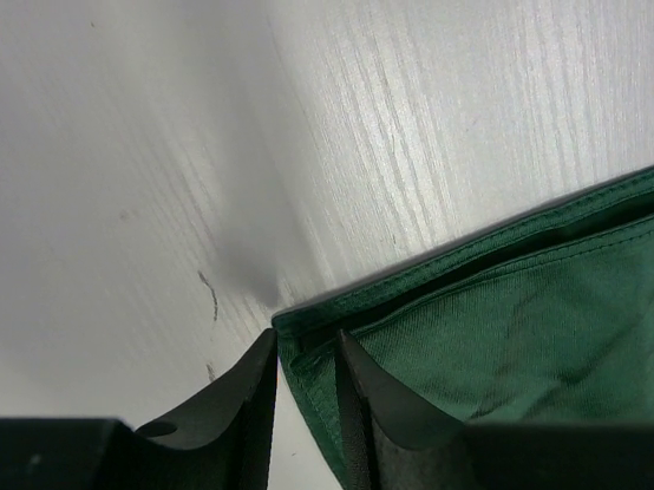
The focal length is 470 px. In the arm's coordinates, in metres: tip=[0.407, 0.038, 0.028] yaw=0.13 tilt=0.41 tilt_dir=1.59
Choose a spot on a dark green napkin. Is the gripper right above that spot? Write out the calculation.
Dark green napkin: pixel (554, 318)
Spot straight below the gripper: (303, 316)
Gap right in the picture ~ 0.093 m
Gap up in the picture ~ -0.005 m
Picture right, in the arm's axes = (cos(yaw), sin(yaw)) = (cos(0.13), sin(0.13)) = (0.992, 0.130)
Picture up, in the arm's axes = (-sin(yaw), cos(yaw)) = (-0.130, 0.992)
Move = gap right * picture right + gap up * picture up = 0.093 * (0.992, 0.130) + (-0.005) * (-0.130, 0.992) = (0.093, 0.007) m
Goal = tip + move = (0.407, 0.038) + (0.093, 0.007) = (0.500, 0.045) m
Distance to move = sqrt(0.093**2 + 0.007**2) = 0.093 m
Lined up (within 0.02 m)? 0.093 >= 0.02, so no
